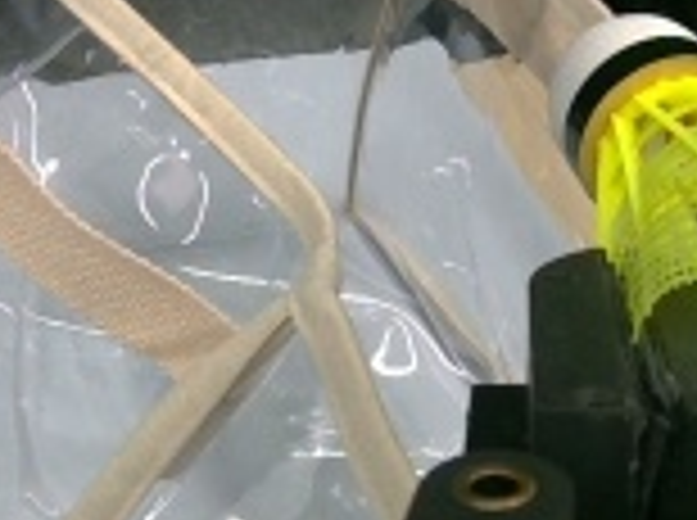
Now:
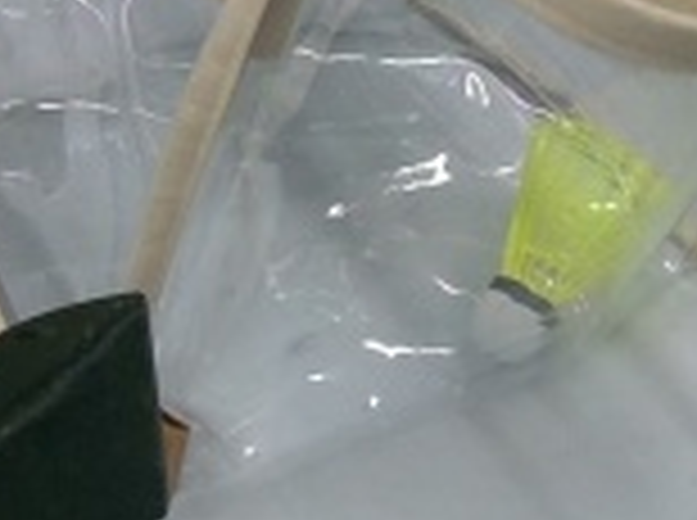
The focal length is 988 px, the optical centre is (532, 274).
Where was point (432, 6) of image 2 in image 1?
[368, 222]
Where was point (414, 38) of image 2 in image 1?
[343, 256]
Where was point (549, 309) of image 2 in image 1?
out of view
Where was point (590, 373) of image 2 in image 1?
out of view
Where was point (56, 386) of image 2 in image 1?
on the gripper
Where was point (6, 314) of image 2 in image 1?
out of view
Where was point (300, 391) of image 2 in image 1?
out of view
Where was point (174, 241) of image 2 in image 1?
out of view
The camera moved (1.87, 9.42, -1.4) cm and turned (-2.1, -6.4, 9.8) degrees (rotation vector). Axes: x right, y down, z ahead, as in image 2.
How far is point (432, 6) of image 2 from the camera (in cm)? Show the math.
In image 1: (368, 222)
Lens distortion: small
Corrected for the turn = (368, 222) rotated by (2.1, 6.4, -9.8) degrees = (470, 206)
Disparity in y = 206 - 6 = 200 px
Pixels from centre = 206 - 274 = -68 px
Depth = (focal length * move down - pixels from centre * move ahead) / disparity = (988 * 9.42 - (-68) * (-1.4)) / 200 = (9306.96 - 95.2) / 200 = 9211.76 / 200 = 46.1 cm
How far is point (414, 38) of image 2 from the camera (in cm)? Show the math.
In image 1: (343, 256)
Lens distortion: small
Corrected for the turn = (343, 256) rotated by (2.1, 6.4, -9.8) degrees = (451, 243)
Disparity in y = 243 - 38 = 205 px
Pixels from centre = 243 - 274 = -31 px
Depth = (focal length * move down - pixels from centre * move ahead) / disparity = (988 * 9.42 - (-31) * (-1.4)) / 205 = (9306.96 - 43.4) / 205 = 9263.56 / 205 = 45.2 cm
